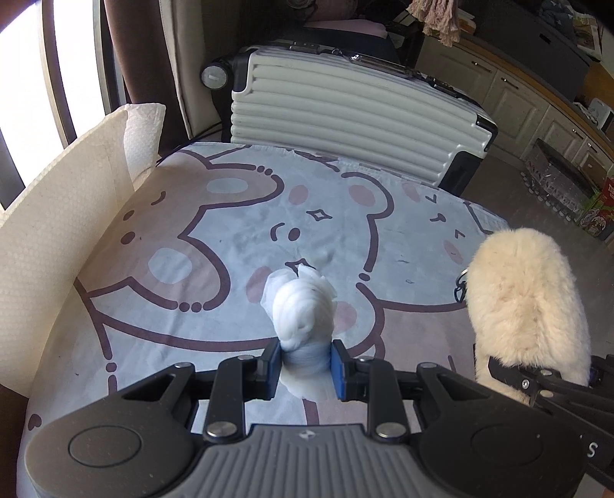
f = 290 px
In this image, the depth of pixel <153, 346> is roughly 272 millimetres.
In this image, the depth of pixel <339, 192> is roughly 445 millimetres.
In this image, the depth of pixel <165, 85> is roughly 362 millimetres.
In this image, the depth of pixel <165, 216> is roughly 375 millimetres.
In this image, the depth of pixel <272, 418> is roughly 250 millimetres.
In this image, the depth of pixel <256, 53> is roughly 355 millimetres.
